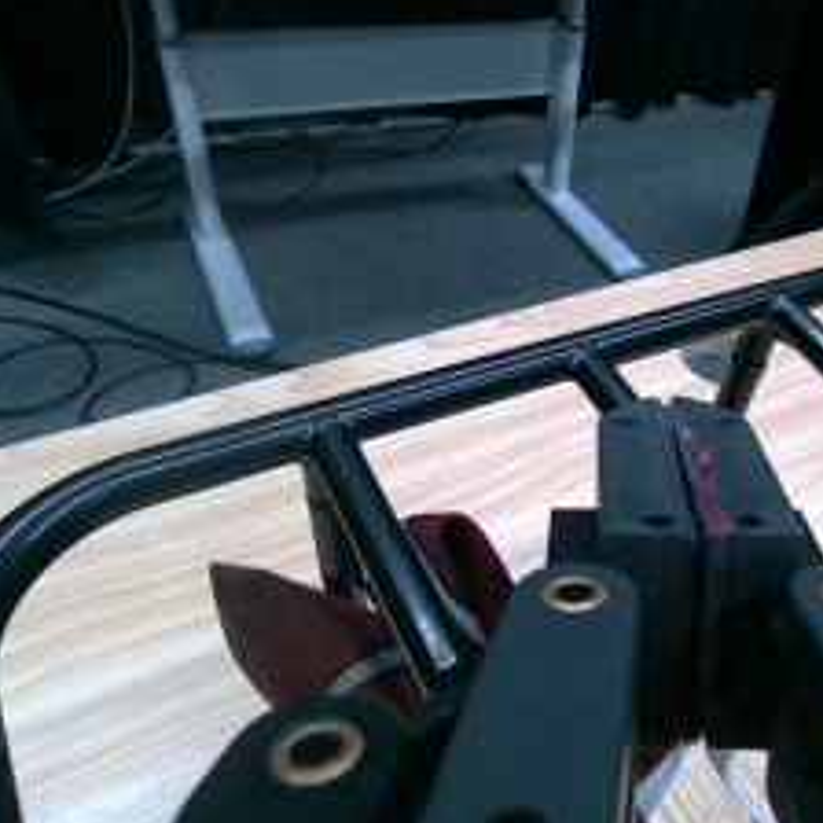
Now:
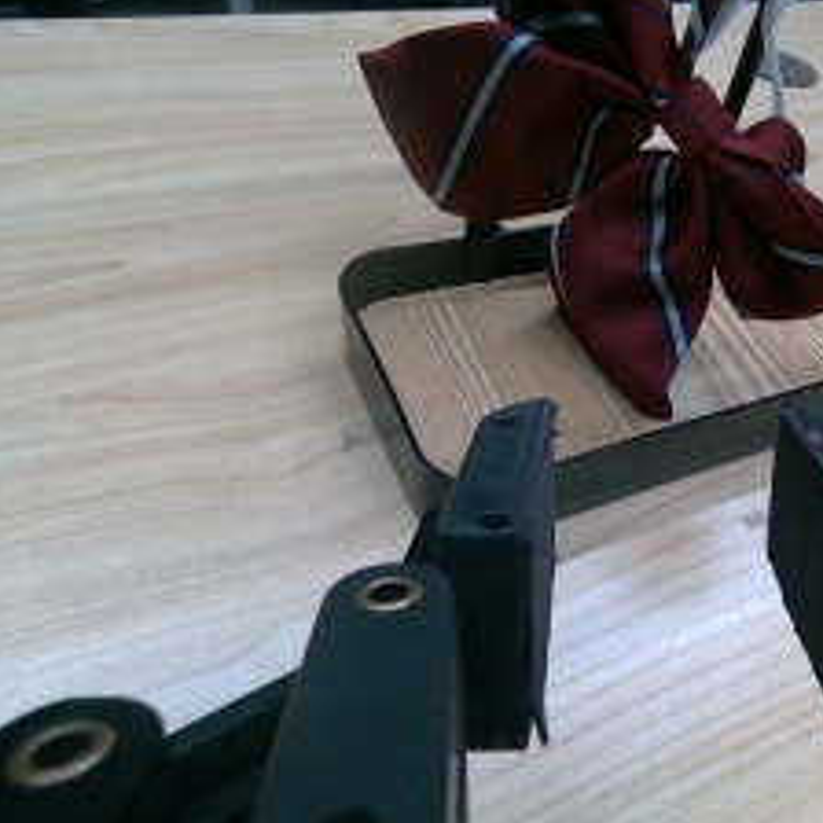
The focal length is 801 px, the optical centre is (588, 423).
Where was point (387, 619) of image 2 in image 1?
on the gripper
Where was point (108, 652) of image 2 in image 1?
out of view
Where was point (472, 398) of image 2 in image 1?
out of view
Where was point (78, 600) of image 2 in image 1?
out of view
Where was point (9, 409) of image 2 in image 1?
out of view
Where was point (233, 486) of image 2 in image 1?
out of view
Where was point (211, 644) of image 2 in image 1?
out of view
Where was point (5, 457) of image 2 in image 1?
out of view
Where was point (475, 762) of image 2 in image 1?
out of view
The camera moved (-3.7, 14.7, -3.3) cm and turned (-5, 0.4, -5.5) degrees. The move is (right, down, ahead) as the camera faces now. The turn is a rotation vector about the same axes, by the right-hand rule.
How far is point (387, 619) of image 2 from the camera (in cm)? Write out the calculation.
Same point in image 1: it moves with the camera, so can't triangulate
Depth by eye: about 6.6 cm
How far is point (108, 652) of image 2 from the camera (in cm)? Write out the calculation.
Same point in image 1: out of view, so can't triangulate
Depth by eye: about 18.9 cm
